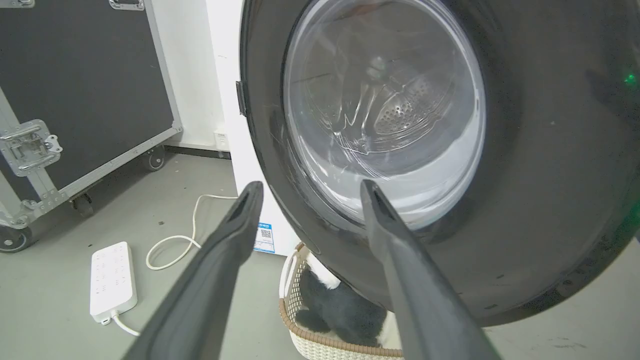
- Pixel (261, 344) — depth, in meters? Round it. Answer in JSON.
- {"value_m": 0.52}
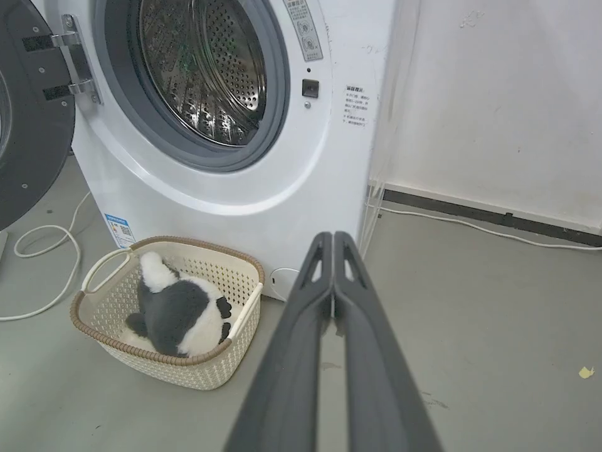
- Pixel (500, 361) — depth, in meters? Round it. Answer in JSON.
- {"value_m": 0.60}
